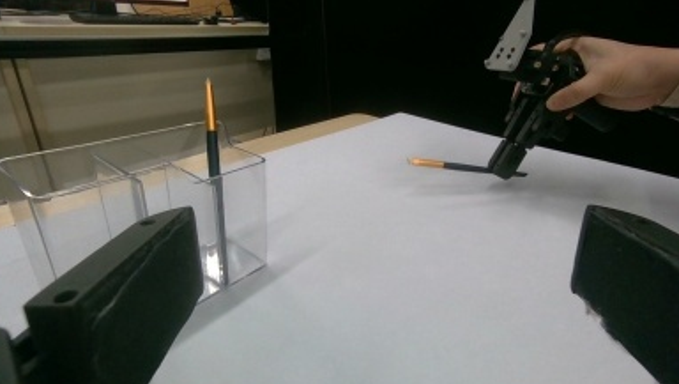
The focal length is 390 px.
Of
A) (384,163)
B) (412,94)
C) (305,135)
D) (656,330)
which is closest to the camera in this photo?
(656,330)

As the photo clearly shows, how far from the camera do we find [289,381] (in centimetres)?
20.7

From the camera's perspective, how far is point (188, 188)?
0.714ft

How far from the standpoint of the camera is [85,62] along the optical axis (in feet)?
4.320

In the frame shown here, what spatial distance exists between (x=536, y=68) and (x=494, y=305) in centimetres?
25.0

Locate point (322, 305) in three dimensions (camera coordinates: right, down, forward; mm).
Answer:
(-11, 77, 261)

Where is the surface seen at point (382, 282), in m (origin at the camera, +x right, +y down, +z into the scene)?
(0.033, 0.068, 0.286)

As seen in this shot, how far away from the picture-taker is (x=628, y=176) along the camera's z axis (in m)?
0.503

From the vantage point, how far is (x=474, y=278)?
0.970 feet

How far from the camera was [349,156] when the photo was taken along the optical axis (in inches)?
20.52

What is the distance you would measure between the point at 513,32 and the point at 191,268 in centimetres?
41.8

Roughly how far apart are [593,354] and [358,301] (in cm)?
15.1

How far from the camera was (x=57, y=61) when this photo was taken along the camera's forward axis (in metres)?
1.248

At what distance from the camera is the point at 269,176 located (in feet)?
1.468

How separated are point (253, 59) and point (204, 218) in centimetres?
181.0

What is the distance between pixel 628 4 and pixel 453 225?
101.2 cm

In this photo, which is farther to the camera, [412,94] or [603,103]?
[412,94]

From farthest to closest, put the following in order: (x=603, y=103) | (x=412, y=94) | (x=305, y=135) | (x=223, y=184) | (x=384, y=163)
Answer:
(x=412, y=94) > (x=305, y=135) > (x=384, y=163) > (x=603, y=103) > (x=223, y=184)

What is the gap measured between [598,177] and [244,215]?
0.469m

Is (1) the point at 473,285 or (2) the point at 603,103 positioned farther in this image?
(2) the point at 603,103

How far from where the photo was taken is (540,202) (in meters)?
0.419

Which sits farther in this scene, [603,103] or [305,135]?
[305,135]

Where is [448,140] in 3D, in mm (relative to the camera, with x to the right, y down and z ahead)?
(171, -80, 598)
